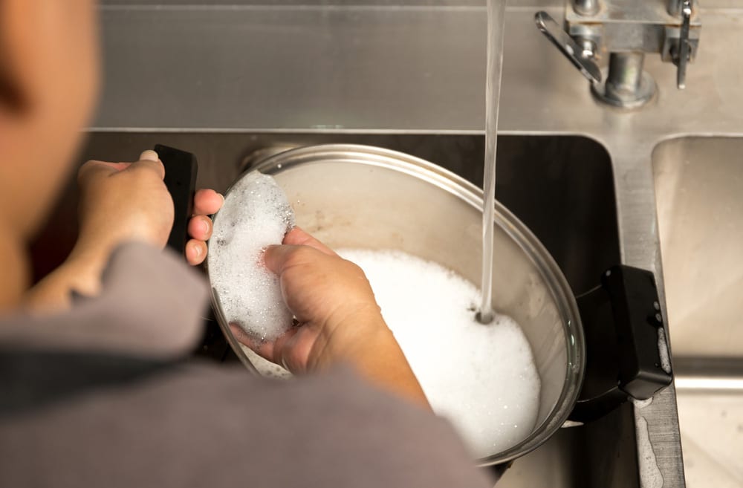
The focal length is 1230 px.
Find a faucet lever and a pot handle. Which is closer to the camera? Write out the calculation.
Faucet lever: at (568, 46), depth ≈ 93.0 cm
Pot handle: at (621, 343), depth ≈ 82.7 cm
Comparison: 82.7 < 93.0
Closer: pot handle
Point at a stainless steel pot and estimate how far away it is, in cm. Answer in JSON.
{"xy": [449, 241], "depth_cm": 95.5}
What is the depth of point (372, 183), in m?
0.941
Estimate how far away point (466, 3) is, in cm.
107.6
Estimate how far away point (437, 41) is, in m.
1.059
